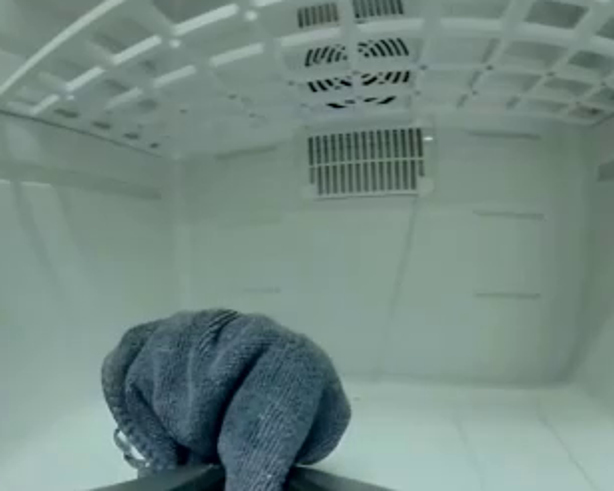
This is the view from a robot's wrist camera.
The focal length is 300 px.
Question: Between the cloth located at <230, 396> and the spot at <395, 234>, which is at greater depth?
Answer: The spot at <395, 234> is the more distant one.

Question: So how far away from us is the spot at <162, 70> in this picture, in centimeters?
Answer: 13.9 centimeters or so.

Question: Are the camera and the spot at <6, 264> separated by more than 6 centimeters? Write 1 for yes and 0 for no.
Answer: 1

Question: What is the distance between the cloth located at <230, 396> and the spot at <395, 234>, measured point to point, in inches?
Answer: 7.4 inches or so.

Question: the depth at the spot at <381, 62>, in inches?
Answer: 6.1 inches.

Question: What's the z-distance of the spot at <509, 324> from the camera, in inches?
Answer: Estimated at 8.6 inches.

